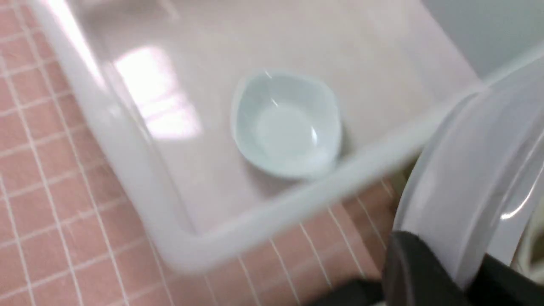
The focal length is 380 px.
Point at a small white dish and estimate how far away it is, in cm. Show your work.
Pixel: (286, 123)
Edge pixels: (231, 119), (341, 131)
Size in pixels = √((341 - 231)² + (131 - 119)²) = 111 px
Physical size ≈ 12.5 cm
Depth = focal length · physical size / size in pixels = 380 · 12.5 / 111 = 42.8 cm
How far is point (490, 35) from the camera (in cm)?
50.3
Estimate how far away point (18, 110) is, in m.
0.425
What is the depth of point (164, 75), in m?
0.465
